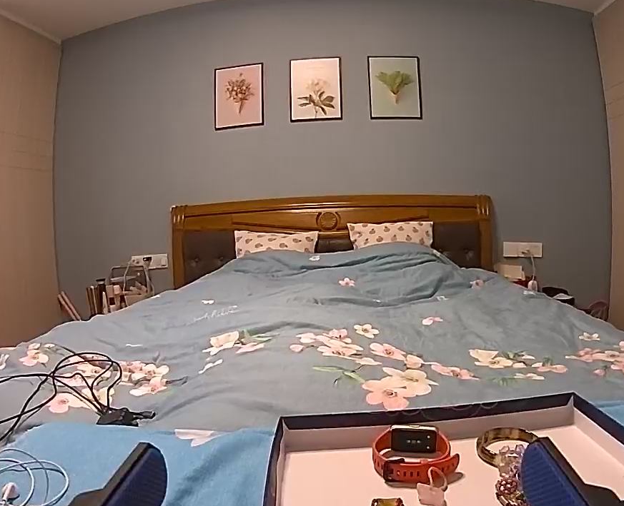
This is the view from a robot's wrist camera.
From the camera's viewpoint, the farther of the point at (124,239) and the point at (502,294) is the point at (124,239).
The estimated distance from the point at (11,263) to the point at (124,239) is 0.75 meters.
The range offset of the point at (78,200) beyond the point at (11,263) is 0.42 meters.
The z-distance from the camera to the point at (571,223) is 2.35 meters.
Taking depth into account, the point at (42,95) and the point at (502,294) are 2.95 meters apart.
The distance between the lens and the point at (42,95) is 2.42 meters.
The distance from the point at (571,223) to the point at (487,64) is 1.09 meters.
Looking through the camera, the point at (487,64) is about 2.34 meters away.
